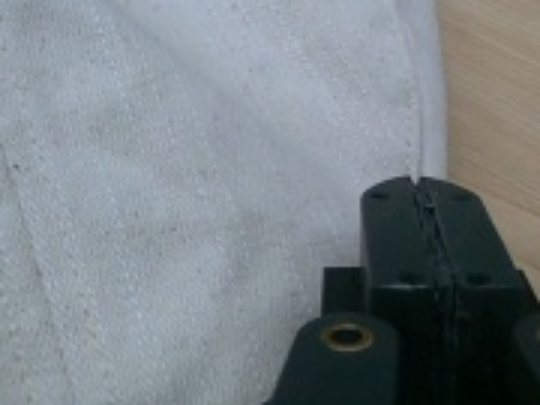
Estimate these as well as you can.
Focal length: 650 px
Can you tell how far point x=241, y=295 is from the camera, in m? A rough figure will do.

0.12 metres

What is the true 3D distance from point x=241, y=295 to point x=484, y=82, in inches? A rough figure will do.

4 inches

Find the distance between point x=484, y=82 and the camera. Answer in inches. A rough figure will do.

7 inches

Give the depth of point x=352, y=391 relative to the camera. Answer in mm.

63 millimetres

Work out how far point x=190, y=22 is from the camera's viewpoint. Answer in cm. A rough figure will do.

18 centimetres

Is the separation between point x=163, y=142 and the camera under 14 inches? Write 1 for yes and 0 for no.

1

